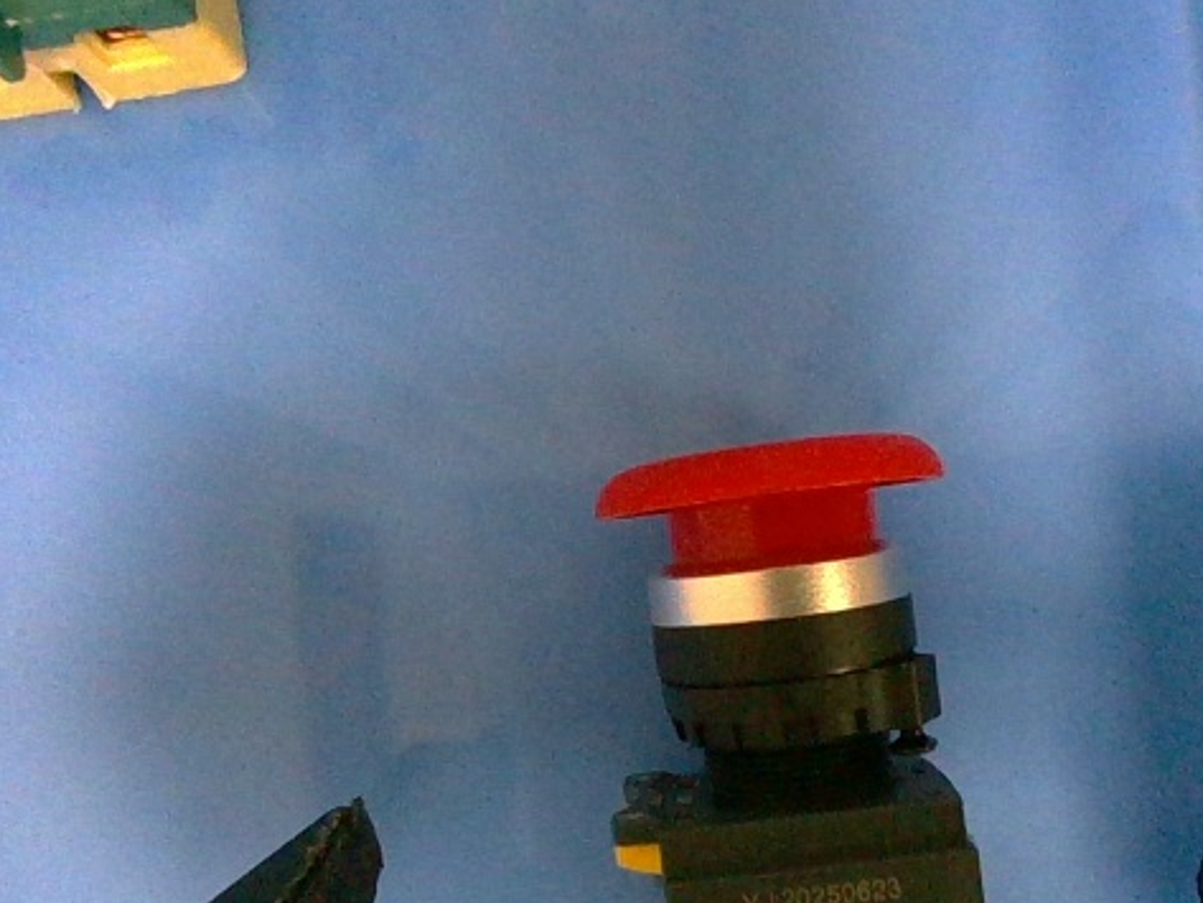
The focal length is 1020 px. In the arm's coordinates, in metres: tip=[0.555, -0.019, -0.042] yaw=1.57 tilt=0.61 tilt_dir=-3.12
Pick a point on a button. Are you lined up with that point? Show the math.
Button: at (794, 815)
Going straight down, the gripper lands at: (769, 816)
Error right in the image ≈ 0.003 m
Error up in the image ≈ 0.000 m
Image right, in the arm's axes = (cos(yaw), sin(yaw)) = (cos(1.57), sin(1.57)) = (0.001, 1.000)
Image up, in the arm's axes = (-sin(yaw), cos(yaw)) = (-1.000, 0.001)
Move = error right · image right + error up · image up = 0.003 · (0.001, 1.000) + 0.000 · (-1.000, 0.001) = (0.000, 0.003) m
Target = tip + move = (0.555, -0.019) + (0.000, 0.003) = (0.555, -0.016) m
Distance to move = √(0.000² + 0.003²) = 0.003 m
Lined up (within 0.02 m)? 0.003 < 0.02, so yes
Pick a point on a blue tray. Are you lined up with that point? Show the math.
Blue tray: at (250, 489)
Going straight down, the gripper lands at: (769, 816)
Error right in the image ≈ -0.066 m
Error up in the image ≈ 0.038 m
Image right, in the arm's axes = (cos(yaw), sin(yaw)) = (cos(1.57), sin(1.57)) = (0.001, 1.000)
Image up, in the arm's axes = (-sin(yaw), cos(yaw)) = (-1.000, 0.001)
Move = error right · image right + error up · image up = -0.066 · (0.001, 1.000) + 0.038 · (-1.000, 0.001) = (-0.038, -0.066) m
Target = tip + move = (0.555, -0.019) + (-0.038, -0.066) = (0.517, -0.085) m
Distance to move = √((-0.038)² + (-0.066)²) = 0.076 m
Lined up (within 0.02 m)? 0.076 ≥ 0.02, so no
